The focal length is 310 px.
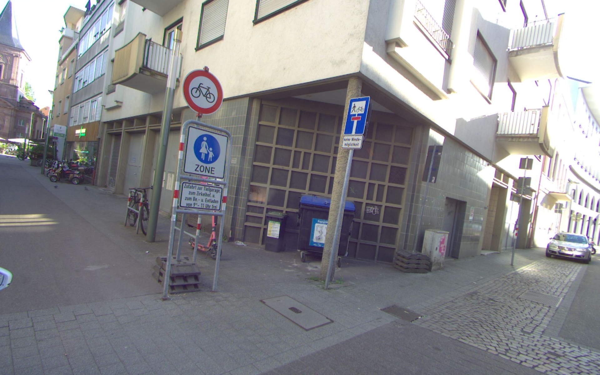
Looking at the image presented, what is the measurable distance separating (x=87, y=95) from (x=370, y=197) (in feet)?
75.2

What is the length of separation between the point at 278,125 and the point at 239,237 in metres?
2.92

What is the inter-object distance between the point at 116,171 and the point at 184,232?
983 centimetres

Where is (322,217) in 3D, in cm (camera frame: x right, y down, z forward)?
(45, 45, 678)

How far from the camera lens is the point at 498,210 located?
14617 mm

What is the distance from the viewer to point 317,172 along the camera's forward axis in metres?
7.90

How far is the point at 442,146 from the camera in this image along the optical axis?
8.41 metres

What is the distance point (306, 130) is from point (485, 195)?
8122 mm

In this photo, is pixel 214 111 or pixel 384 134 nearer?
pixel 214 111

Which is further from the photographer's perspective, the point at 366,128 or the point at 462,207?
the point at 462,207

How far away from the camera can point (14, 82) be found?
214ft

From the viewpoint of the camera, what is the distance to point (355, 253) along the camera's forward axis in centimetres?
796

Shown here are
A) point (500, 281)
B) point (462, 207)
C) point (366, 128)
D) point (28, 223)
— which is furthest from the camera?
point (462, 207)

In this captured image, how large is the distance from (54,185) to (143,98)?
26.4 feet

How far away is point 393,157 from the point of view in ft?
26.0

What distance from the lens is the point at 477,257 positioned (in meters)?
11.7

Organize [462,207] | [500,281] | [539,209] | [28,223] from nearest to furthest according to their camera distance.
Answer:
[28,223] → [500,281] → [462,207] → [539,209]

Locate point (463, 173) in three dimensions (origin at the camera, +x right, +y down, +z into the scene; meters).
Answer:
(5.17, -0.68, 9.84)

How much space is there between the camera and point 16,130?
67143 millimetres

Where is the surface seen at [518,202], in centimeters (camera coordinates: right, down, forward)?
(1280, 38, 1820)

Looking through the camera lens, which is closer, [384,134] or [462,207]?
[384,134]

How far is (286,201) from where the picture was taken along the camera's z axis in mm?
7905

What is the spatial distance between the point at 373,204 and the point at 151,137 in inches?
397
